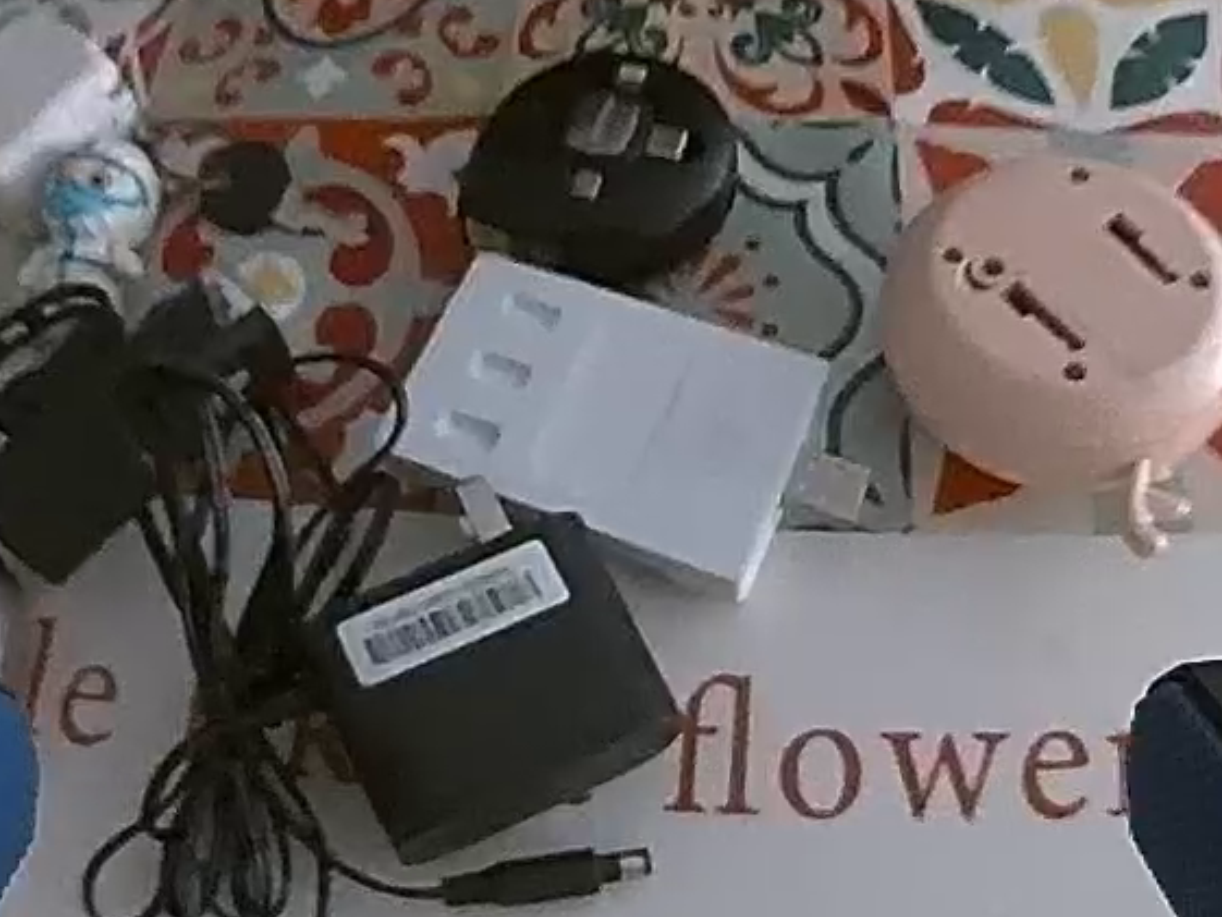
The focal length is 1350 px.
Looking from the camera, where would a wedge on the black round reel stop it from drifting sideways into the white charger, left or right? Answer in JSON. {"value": "left"}
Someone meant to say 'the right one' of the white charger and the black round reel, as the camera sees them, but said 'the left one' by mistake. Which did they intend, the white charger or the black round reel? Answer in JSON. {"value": "the black round reel"}
